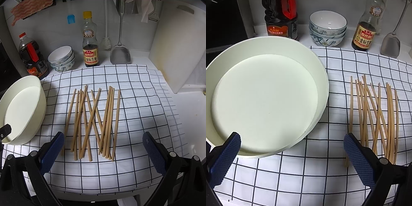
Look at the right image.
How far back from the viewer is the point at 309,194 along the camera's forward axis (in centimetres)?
20.9

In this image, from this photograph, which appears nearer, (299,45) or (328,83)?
(328,83)

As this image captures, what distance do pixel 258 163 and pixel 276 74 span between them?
21.3cm

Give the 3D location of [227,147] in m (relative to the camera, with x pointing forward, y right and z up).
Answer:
(0.076, -0.057, -0.033)

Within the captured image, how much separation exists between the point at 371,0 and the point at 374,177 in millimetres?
407

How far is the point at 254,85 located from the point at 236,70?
8.2 centimetres

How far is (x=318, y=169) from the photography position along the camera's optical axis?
0.236 m

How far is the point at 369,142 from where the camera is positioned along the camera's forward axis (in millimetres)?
273

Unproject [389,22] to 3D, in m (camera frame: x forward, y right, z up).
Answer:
(0.362, 0.334, 0.305)

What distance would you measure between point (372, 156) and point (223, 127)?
277 mm

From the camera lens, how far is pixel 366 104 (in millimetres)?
315

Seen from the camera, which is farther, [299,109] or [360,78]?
[360,78]

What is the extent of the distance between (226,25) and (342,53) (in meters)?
0.387

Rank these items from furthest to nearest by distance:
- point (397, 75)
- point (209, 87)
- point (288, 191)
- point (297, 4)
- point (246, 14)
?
point (397, 75), point (297, 4), point (246, 14), point (209, 87), point (288, 191)

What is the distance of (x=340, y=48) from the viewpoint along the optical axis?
0.380m

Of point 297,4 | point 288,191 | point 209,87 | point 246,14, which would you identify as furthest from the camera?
point 297,4

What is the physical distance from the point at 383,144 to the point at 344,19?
1.211 ft

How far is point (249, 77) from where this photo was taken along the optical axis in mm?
294

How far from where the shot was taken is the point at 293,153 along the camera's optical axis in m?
0.248

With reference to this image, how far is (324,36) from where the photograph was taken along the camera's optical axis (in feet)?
1.095

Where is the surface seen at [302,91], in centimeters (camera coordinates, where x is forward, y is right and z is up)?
(29.0, -1.4, 2.6)

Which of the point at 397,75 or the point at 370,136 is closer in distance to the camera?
the point at 370,136

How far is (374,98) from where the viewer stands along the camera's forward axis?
328 millimetres
